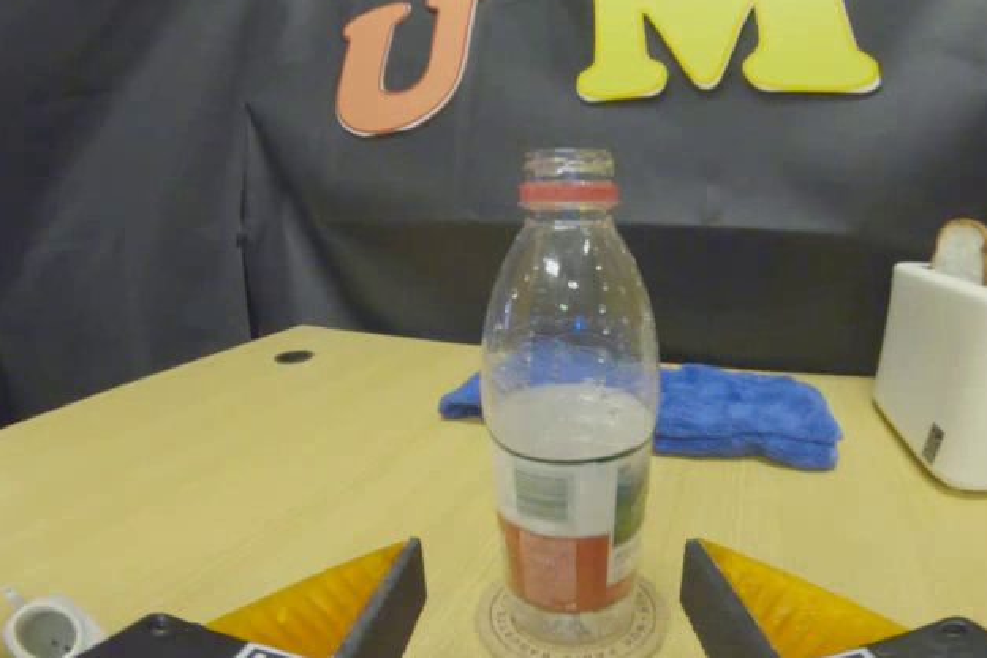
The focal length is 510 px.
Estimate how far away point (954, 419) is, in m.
0.278
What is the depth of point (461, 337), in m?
0.723
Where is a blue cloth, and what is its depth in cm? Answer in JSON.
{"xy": [734, 413], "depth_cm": 41.5}
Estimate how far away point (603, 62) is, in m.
0.533
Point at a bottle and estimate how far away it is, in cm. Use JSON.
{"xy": [573, 353], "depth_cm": 14.6}
